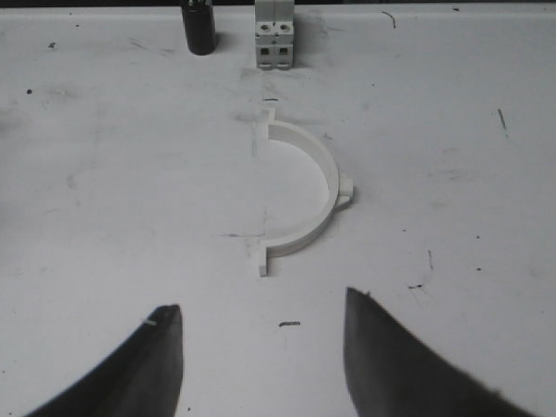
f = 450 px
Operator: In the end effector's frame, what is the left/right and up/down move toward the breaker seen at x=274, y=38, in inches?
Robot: Right 0.4 in, up 2.8 in
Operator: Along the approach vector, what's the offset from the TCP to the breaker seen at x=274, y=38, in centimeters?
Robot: ~35.0 cm
